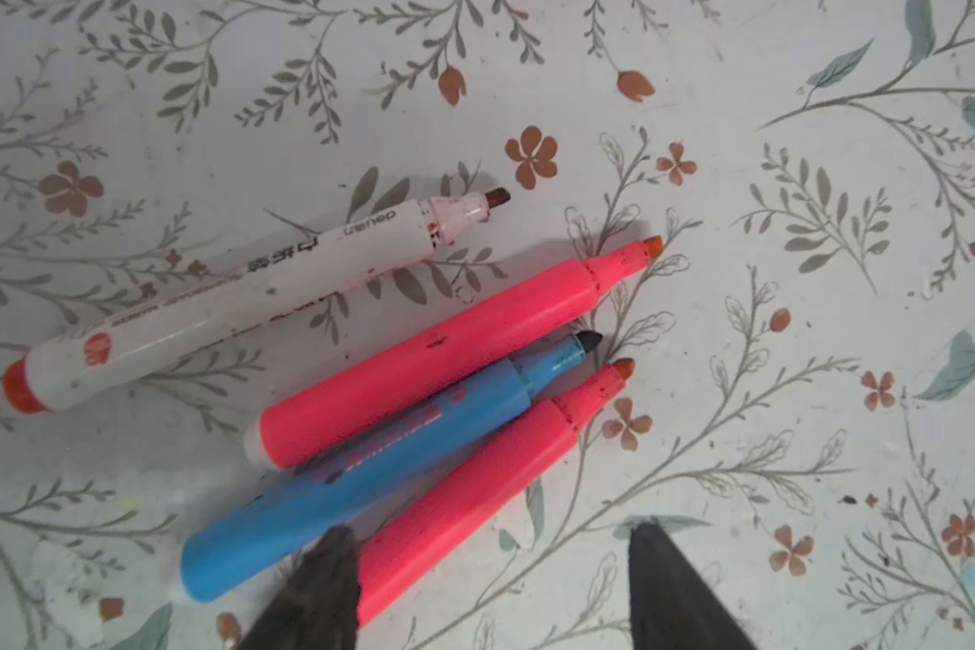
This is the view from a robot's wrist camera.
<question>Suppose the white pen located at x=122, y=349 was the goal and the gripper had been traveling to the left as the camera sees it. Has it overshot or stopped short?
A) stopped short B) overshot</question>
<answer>A</answer>
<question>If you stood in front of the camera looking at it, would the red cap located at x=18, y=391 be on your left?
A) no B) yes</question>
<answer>A</answer>
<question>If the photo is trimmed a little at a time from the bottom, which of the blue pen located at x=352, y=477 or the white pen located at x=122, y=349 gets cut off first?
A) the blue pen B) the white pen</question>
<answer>A</answer>
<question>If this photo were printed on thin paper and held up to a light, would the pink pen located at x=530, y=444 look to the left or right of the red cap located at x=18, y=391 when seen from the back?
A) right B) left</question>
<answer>B</answer>
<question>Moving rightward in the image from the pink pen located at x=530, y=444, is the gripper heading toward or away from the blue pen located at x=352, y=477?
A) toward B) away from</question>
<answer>B</answer>
